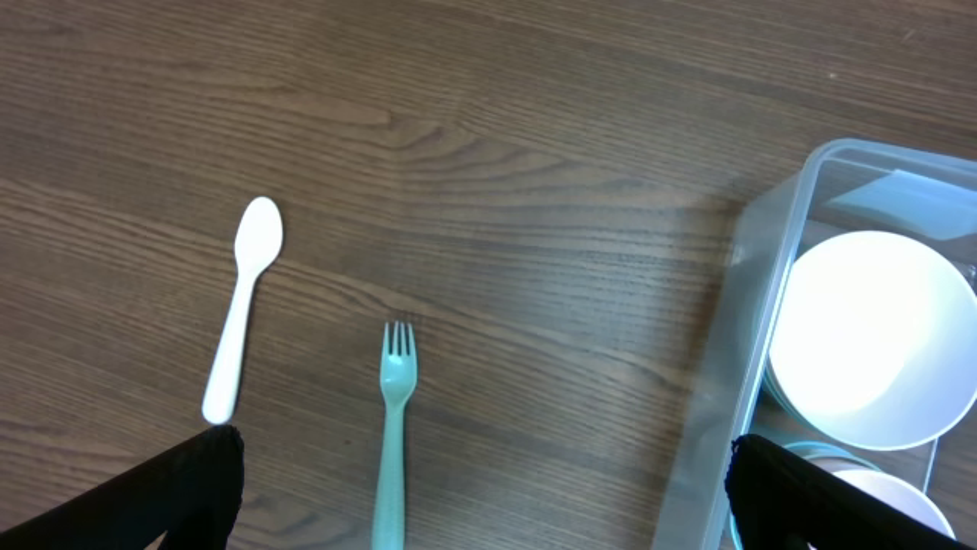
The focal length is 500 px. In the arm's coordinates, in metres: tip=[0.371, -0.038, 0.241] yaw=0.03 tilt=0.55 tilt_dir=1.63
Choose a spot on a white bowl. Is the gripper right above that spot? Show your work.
White bowl: at (873, 349)
Where the gripper would land: (494, 360)
Gap right in the image ~ 0.237 m
Gap up in the image ~ 0.011 m
Image right, in the arm's axes = (cos(yaw), sin(yaw)) = (cos(0.03), sin(0.03)) = (1.000, 0.030)
Image up, in the arm's axes = (-sin(yaw), cos(yaw)) = (-0.030, 1.000)
Move = gap right * image right + gap up * image up = 0.237 * (1.000, 0.030) + 0.011 * (-0.030, 1.000) = (0.237, 0.018) m
Target = tip + move = (0.371, -0.038) + (0.237, 0.018) = (0.608, -0.020) m
Distance to move = sqrt(0.237**2 + 0.018**2) = 0.238 m
Lined up (within 0.02 m)? 0.238 >= 0.02, so no
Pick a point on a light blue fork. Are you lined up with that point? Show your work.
Light blue fork: at (399, 359)
Where the gripper would land: (494, 360)
Gap right in the image ~ -0.065 m
Gap up in the image ~ 0.000 m
Image right, in the arm's axes = (cos(yaw), sin(yaw)) = (cos(0.03), sin(0.03)) = (1.000, 0.030)
Image up, in the arm's axes = (-sin(yaw), cos(yaw)) = (-0.030, 1.000)
Move = gap right * image right + gap up * image up = -0.065 * (1.000, 0.030) + 0.000 * (-0.030, 1.000) = (-0.065, -0.002) m
Target = tip + move = (0.371, -0.038) + (-0.065, -0.002) = (0.306, -0.040) m
Distance to move = sqrt((-0.065)**2 + (-0.002)**2) = 0.065 m
Lined up (within 0.02 m)? 0.065 >= 0.02, so no
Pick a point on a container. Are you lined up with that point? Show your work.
Container: at (870, 185)
Where the gripper would land: (494, 360)
Gap right in the image ~ 0.210 m
Gap up in the image ~ 0.103 m
Image right, in the arm's axes = (cos(yaw), sin(yaw)) = (cos(0.03), sin(0.03)) = (1.000, 0.030)
Image up, in the arm's axes = (-sin(yaw), cos(yaw)) = (-0.030, 1.000)
Move = gap right * image right + gap up * image up = 0.210 * (1.000, 0.030) + 0.103 * (-0.030, 1.000) = (0.207, 0.109) m
Target = tip + move = (0.371, -0.038) + (0.207, 0.109) = (0.578, 0.071) m
Distance to move = sqrt(0.207**2 + 0.109**2) = 0.234 m
Lined up (within 0.02 m)? 0.234 >= 0.02, so no
